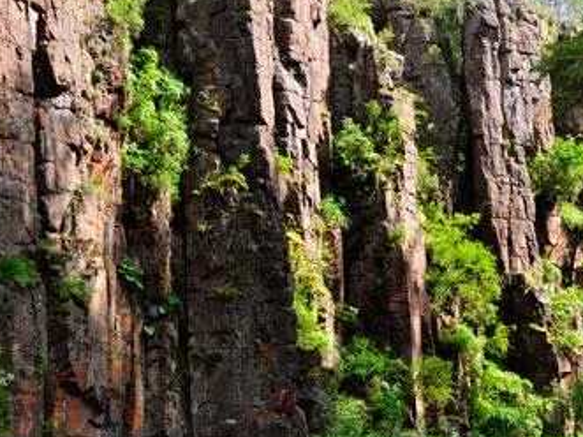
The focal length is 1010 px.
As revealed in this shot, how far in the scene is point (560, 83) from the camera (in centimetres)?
1987

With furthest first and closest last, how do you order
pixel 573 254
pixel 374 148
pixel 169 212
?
pixel 573 254
pixel 374 148
pixel 169 212

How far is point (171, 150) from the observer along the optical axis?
26.4m

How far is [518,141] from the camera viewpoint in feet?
130

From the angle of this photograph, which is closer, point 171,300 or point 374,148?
point 171,300

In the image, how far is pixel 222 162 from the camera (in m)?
27.2

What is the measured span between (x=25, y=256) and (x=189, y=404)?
635 cm

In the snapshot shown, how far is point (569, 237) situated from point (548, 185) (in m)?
2.57

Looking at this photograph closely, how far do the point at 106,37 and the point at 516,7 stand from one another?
20.8 m

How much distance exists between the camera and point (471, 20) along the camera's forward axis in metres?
39.3

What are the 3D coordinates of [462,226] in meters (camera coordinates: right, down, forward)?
(6.31, 0.29, 36.78)

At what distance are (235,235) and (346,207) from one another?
287 inches

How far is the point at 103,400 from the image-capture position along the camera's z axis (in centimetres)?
2265

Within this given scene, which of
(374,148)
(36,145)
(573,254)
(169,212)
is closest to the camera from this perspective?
(36,145)

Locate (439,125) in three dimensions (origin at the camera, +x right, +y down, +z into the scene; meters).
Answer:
(5.81, -3.63, 39.06)

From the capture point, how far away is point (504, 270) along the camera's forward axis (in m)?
37.2

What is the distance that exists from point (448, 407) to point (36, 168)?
54.2 feet

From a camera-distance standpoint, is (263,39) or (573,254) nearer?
(263,39)

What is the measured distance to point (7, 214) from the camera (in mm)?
21586

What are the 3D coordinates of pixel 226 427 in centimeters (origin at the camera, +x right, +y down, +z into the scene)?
(-160, 519, 2536)

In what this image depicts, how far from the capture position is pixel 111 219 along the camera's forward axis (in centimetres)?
2470

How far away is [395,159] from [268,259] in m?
8.64

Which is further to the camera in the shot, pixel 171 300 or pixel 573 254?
pixel 573 254
